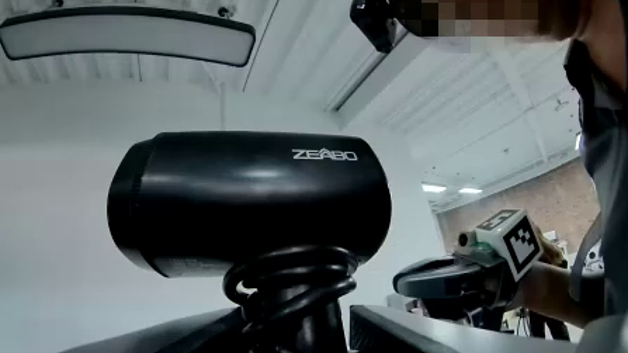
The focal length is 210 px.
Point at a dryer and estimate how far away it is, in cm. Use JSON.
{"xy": [252, 204], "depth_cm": 9.3}
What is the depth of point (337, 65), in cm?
126.3
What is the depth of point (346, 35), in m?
1.047
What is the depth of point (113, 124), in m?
0.951
